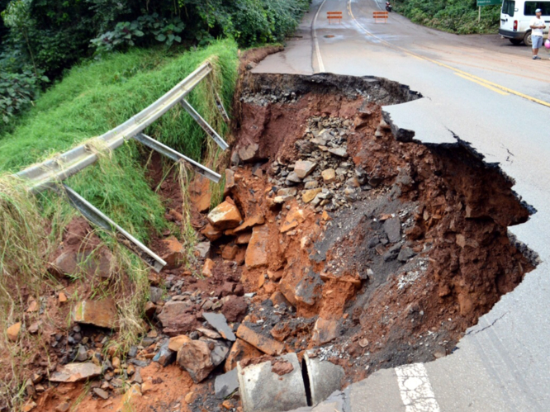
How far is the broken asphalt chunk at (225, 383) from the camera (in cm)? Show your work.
Opposite edges: (235, 368), (216, 398)
Physical span ≈ 35.4 cm
Span in the image = sqrt((235 - 216)^2 + (398 - 368)^2) = 36 px
Focal length ≈ 530 px
Depth = focal length * physical span / span in the image = 530 * 35.4 / 36 = 521.2 cm
